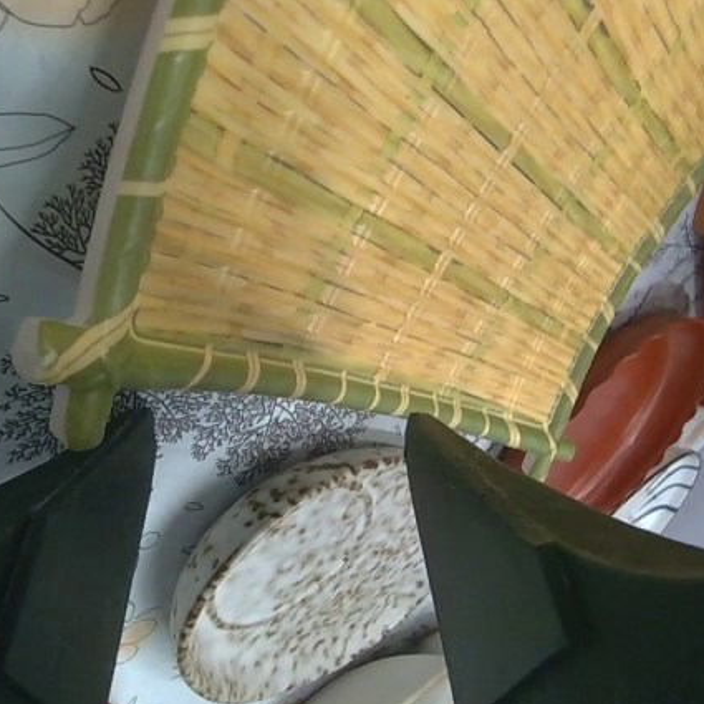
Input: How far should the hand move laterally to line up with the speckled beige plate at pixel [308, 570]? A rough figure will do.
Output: 1 centimetre right
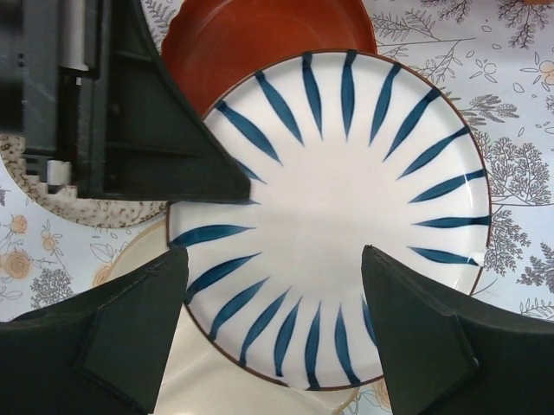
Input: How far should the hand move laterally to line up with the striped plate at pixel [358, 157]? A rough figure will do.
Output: 5 centimetres right
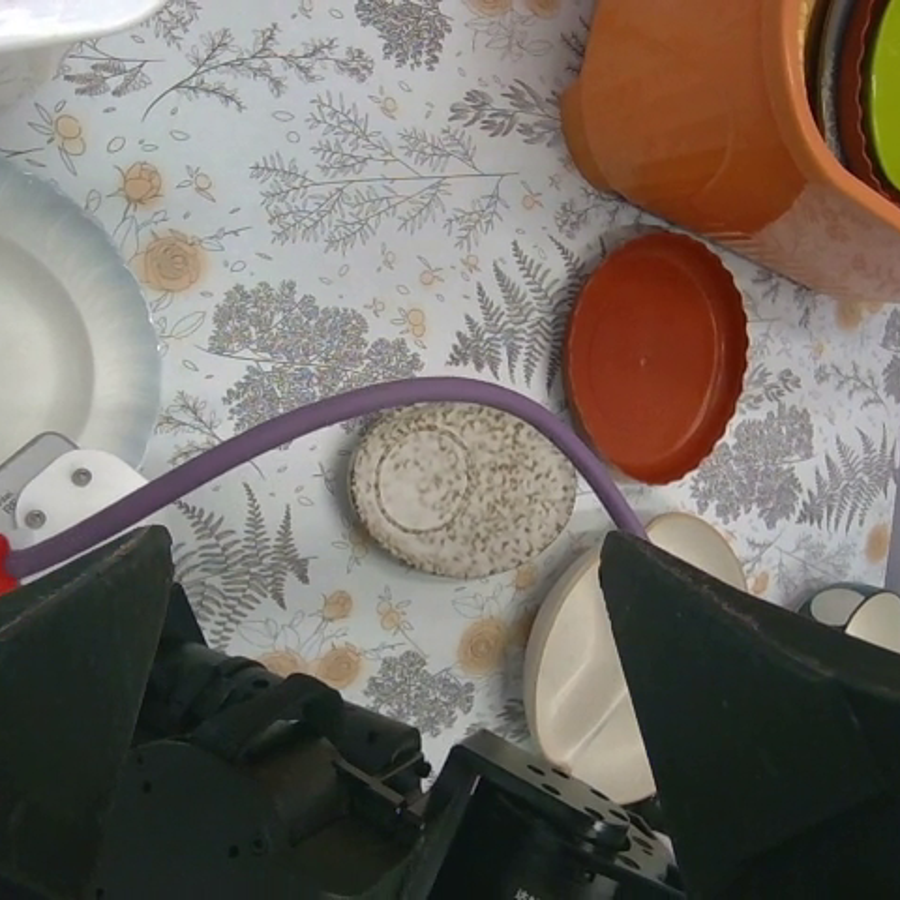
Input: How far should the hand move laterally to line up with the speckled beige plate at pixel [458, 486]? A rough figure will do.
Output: 4 centimetres right
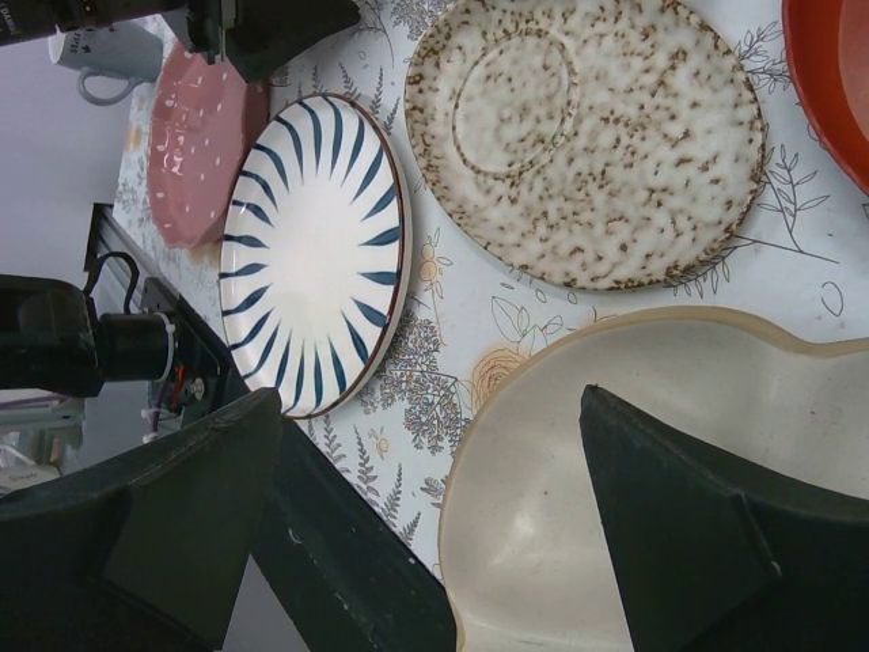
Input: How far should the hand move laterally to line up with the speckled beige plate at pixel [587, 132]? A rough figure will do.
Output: 6 centimetres right
